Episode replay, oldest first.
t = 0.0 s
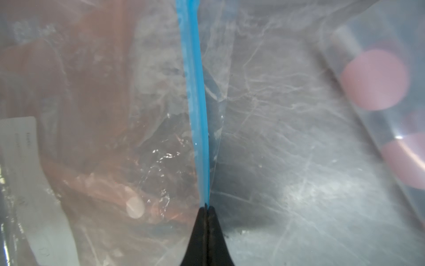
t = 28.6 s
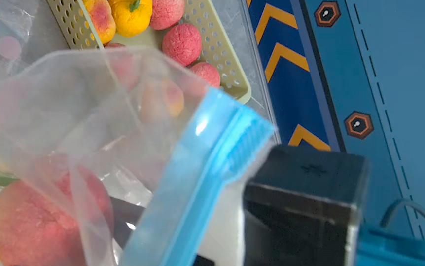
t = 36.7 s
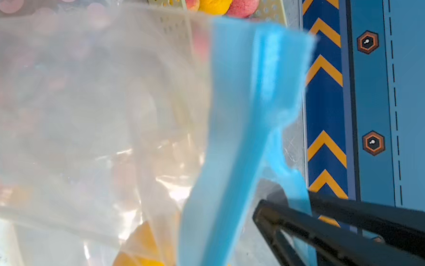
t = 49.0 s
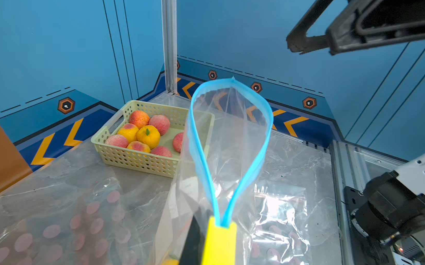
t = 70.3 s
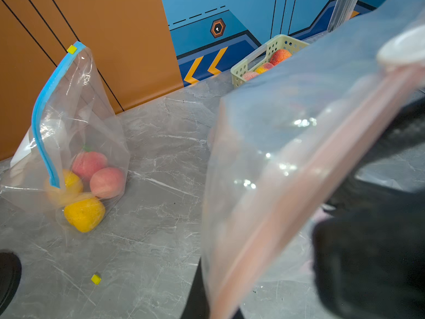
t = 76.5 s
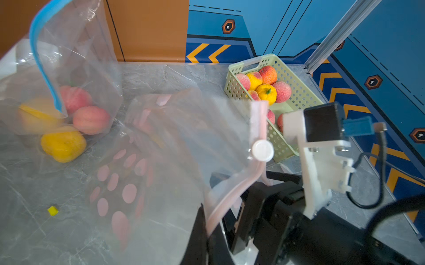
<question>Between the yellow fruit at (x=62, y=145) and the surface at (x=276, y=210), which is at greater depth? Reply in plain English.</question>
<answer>The yellow fruit at (x=62, y=145) is further away.</answer>
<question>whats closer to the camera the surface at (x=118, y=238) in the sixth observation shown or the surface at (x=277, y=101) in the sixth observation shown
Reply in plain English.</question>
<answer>Should be the surface at (x=118, y=238) in the sixth observation shown.</answer>
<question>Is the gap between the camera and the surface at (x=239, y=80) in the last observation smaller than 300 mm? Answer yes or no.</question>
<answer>No.</answer>
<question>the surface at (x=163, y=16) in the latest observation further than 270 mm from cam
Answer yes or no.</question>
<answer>Yes.</answer>
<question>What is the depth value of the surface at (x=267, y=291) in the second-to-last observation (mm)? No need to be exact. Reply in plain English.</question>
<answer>The depth is 299 mm.</answer>
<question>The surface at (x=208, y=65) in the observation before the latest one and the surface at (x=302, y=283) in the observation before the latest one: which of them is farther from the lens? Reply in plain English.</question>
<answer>The surface at (x=208, y=65) in the observation before the latest one is deeper.</answer>
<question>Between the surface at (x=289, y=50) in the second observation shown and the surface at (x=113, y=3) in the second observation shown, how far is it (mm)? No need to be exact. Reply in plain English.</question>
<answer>About 421 mm.</answer>
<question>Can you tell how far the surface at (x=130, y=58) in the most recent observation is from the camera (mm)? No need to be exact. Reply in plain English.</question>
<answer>I'd say 496 mm.</answer>
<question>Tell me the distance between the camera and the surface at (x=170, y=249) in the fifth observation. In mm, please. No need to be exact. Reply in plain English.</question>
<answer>Roughly 345 mm.</answer>
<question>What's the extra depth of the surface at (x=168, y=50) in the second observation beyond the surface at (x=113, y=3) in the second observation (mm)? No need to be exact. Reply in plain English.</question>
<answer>by 70 mm</answer>
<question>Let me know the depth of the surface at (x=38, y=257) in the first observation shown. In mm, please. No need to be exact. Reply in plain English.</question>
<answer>It's about 163 mm away.</answer>
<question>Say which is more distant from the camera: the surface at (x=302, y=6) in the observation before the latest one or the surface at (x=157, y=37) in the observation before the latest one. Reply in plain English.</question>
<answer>I'd go with the surface at (x=302, y=6) in the observation before the latest one.</answer>
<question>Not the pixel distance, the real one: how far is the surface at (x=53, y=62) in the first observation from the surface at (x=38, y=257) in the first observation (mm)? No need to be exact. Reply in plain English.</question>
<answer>It comes to 195 mm.</answer>
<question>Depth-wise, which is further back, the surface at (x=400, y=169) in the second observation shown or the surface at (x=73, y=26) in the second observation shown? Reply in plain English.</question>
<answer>Probably the surface at (x=400, y=169) in the second observation shown.</answer>
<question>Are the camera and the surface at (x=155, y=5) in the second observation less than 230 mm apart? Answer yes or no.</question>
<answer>No.</answer>
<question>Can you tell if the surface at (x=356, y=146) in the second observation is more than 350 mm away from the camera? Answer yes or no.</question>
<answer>Yes.</answer>
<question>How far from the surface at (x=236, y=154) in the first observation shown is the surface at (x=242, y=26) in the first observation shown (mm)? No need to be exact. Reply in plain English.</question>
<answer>Roughly 78 mm.</answer>
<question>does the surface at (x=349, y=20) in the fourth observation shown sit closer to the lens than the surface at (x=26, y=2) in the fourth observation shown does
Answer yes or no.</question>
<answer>Yes.</answer>
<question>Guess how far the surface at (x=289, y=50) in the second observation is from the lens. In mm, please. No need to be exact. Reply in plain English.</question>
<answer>Looks like 745 mm.</answer>
